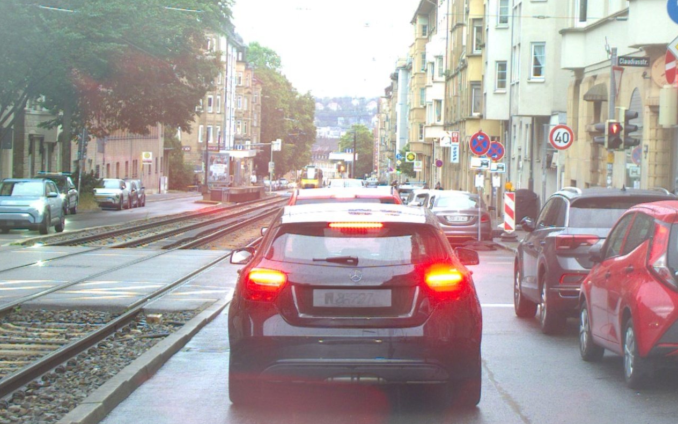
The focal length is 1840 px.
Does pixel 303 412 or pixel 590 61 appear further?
pixel 590 61

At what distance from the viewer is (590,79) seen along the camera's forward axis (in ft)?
182

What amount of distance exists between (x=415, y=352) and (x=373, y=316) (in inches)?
14.6

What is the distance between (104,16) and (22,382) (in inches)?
1817

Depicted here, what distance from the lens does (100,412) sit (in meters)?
11.9

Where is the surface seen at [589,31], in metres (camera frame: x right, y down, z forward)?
(7.26, -5.17, 53.10)

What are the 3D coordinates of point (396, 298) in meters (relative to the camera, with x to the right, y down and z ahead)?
(0.39, 0.58, 12.35)

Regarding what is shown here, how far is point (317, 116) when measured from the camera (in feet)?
40.5

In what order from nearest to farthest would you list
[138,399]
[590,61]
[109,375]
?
[138,399]
[109,375]
[590,61]

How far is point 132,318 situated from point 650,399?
9284 millimetres

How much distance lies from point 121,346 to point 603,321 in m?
4.85

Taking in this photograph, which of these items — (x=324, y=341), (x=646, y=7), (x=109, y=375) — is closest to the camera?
(x=324, y=341)

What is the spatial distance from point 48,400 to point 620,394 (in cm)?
437

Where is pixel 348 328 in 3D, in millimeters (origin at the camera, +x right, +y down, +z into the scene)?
(63, 780, 12349)

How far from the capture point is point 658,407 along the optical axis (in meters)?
13.8

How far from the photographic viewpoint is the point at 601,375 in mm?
15369

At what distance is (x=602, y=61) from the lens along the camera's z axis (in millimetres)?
52648

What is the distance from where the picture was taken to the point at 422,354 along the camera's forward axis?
12.3 m

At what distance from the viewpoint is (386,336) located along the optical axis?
12314 millimetres

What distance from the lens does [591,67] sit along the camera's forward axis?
54.5m

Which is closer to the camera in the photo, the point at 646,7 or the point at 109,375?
the point at 109,375

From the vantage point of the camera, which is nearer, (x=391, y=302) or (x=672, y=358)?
(x=391, y=302)

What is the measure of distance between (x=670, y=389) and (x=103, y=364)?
498 centimetres
